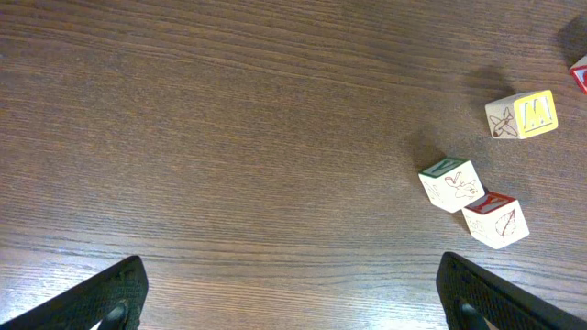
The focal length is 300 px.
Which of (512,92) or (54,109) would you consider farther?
(512,92)

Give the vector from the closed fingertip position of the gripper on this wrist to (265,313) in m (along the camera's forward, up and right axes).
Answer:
(0.158, -0.092, -0.024)

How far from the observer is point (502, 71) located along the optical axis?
244mm

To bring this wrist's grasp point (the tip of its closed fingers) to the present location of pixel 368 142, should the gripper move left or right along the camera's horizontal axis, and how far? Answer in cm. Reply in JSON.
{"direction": "right", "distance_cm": 6.1}

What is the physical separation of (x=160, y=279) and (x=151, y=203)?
6.4 cm

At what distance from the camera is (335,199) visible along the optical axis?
0.25 meters

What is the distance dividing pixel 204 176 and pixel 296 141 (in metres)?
0.08

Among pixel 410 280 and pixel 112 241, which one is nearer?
pixel 112 241

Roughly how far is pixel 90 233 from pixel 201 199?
0.09 metres

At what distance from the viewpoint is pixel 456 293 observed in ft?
0.28

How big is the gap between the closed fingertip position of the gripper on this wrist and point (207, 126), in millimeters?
166

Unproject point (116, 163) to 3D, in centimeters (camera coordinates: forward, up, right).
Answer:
(23.2, 0.2, -14.0)

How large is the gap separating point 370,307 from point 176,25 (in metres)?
0.28

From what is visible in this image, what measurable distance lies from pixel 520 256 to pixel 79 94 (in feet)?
1.29

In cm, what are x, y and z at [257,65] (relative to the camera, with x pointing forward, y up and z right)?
(23.1, 7.8, -2.9)

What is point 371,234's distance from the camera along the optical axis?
0.826 feet

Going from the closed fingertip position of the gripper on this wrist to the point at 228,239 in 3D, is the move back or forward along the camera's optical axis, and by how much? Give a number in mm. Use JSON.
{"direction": "forward", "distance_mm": 149}

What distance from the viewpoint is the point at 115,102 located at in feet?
0.74

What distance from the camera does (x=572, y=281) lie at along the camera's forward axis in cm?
26.9

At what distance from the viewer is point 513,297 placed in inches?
2.67

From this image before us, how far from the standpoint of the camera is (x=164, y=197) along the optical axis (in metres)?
0.24

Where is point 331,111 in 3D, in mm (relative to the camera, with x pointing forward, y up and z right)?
(238, 44, 30)

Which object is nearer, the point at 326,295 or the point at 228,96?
the point at 228,96

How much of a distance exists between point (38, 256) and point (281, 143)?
21.4 cm

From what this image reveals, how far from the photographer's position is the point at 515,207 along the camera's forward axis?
0.736ft
